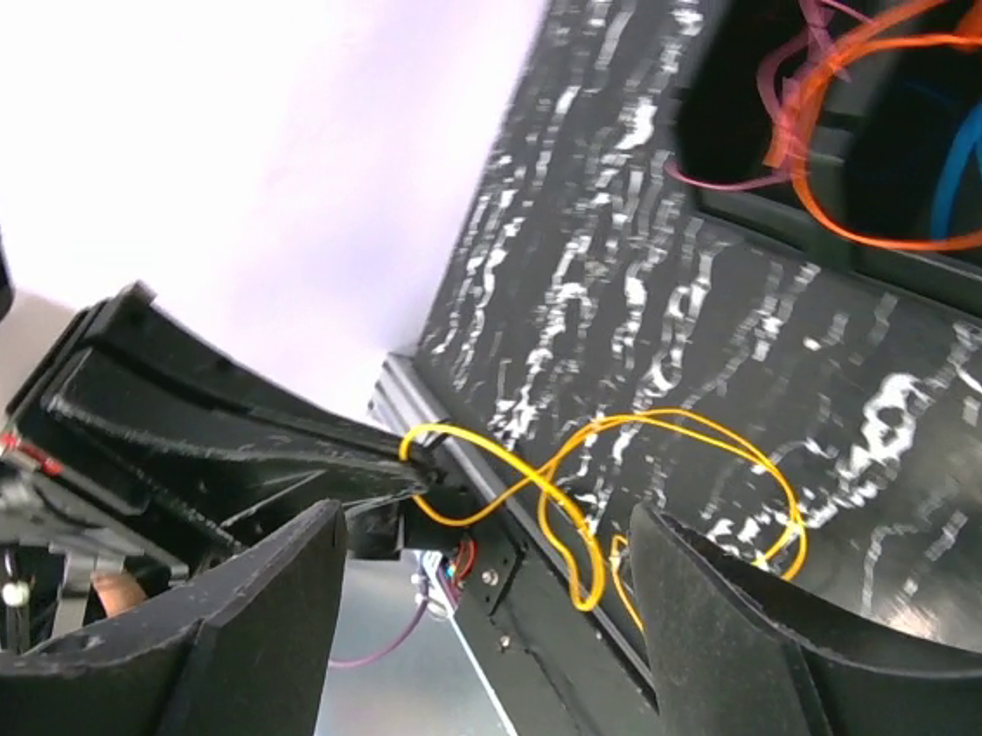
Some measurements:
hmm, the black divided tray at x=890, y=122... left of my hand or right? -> Right
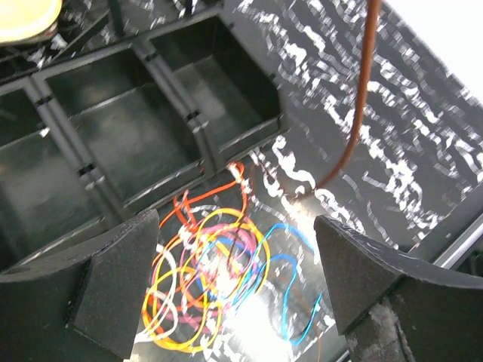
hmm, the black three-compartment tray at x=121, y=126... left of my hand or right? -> Left
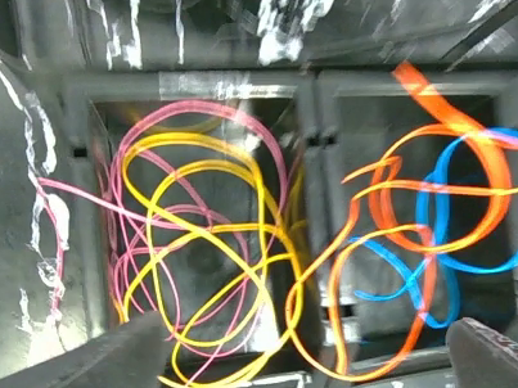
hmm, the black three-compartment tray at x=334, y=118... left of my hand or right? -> Right
